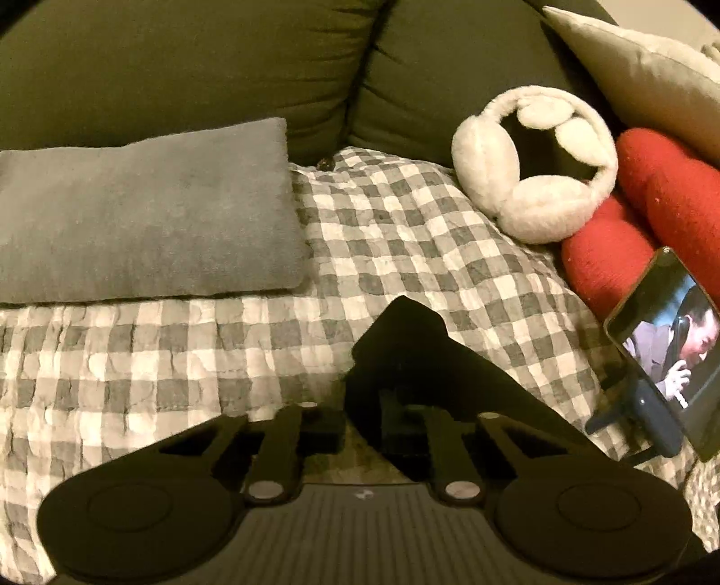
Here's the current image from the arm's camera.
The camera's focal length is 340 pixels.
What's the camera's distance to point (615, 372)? 236 mm
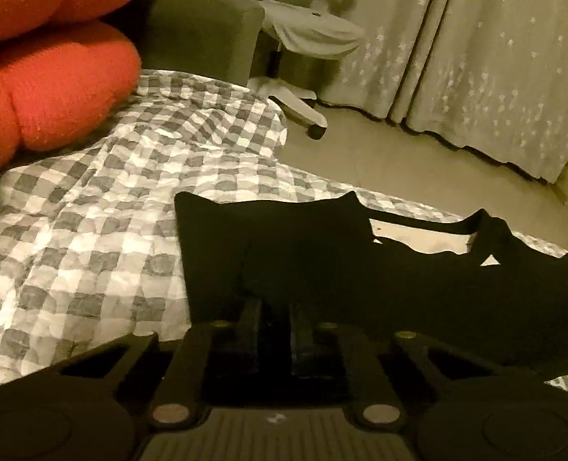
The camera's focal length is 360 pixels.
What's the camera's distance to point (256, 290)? 189 mm
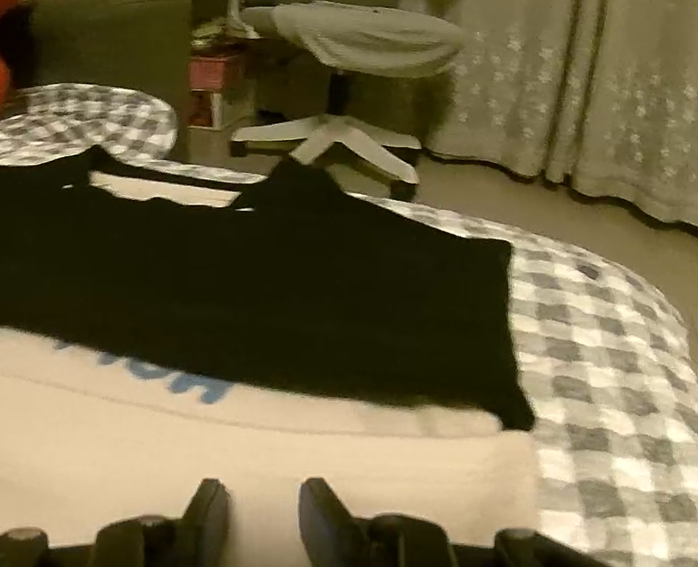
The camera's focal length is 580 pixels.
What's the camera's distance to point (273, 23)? 1325 mm
